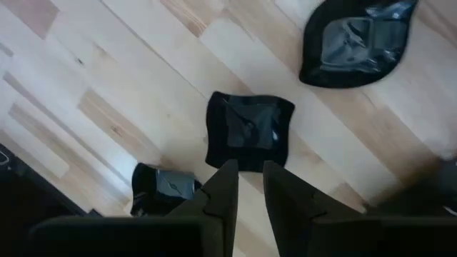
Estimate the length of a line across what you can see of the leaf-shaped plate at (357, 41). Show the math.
True size ≈ 9.2 cm
Edges: (303, 44), (406, 44)
Size in the image = 406 − 303 = 103 px
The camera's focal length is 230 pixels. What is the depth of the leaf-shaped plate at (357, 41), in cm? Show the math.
Depth = focal length × true size ÷ size in the image = 230 × 9.2 ÷ 103 = 20.5 cm
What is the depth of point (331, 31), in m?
0.211
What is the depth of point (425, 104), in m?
0.231
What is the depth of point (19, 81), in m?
0.313
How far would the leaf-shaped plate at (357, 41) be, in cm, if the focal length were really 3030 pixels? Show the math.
Depth = focal length × true size ÷ size in the image = 3030 × 9.2 ÷ 103 = 270.6 cm
